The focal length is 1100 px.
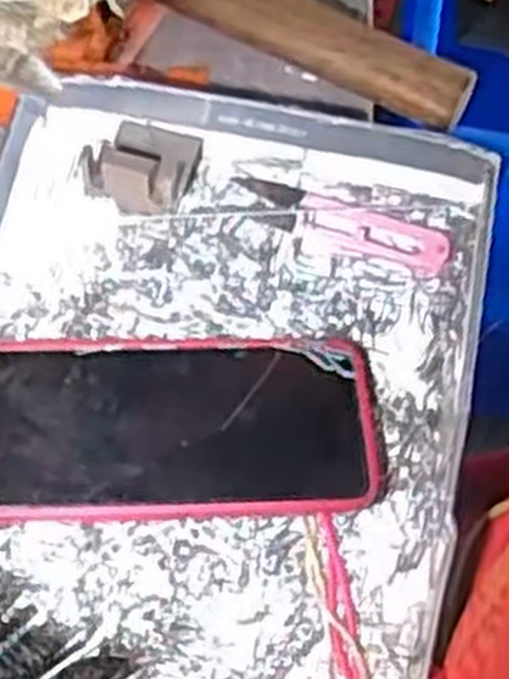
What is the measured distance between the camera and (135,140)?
51.5 cm

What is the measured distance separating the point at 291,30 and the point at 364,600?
10.35 inches

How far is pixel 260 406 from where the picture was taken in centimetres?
44.7

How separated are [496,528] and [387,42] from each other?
0.738 ft

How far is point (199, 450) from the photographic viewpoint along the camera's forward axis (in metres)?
0.44

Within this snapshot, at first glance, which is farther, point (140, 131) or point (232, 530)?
point (140, 131)

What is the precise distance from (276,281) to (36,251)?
0.11m

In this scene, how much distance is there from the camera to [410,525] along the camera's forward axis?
0.45 m

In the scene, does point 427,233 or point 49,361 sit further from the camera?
point 427,233

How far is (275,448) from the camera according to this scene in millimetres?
442

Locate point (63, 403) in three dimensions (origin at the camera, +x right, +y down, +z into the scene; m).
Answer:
(-0.076, 0.026, 0.437)

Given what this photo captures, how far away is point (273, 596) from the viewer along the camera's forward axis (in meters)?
0.43

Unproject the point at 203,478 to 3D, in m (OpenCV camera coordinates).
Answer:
(-0.020, 0.055, 0.430)

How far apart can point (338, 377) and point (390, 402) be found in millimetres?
30

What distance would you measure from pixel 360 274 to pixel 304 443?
92 mm

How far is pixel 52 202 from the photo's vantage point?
0.51 meters

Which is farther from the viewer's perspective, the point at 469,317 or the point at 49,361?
the point at 469,317

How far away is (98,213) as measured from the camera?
504 millimetres

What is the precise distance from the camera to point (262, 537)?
44.0cm

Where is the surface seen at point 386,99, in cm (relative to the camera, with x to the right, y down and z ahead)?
(6.1, -10.9, 52.3)

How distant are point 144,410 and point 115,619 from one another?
84 mm
